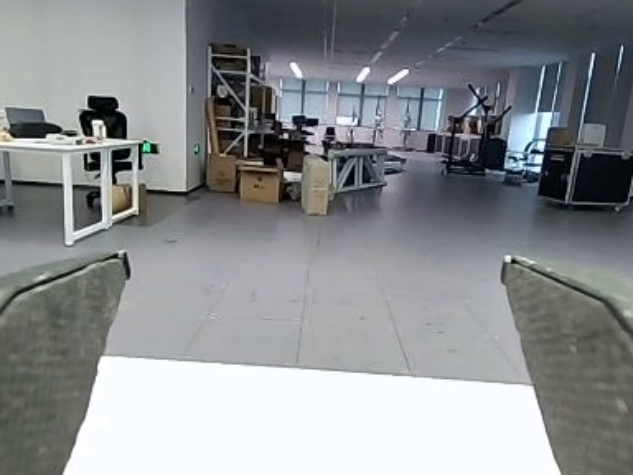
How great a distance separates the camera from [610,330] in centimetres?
6.4

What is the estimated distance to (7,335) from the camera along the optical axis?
0.07 metres

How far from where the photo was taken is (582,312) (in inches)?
2.80

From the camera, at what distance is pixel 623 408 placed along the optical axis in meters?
0.06

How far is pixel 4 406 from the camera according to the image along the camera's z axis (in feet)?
0.22

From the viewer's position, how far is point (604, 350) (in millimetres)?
67

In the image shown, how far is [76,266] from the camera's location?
3.51 inches

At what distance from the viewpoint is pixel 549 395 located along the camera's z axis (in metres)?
0.08
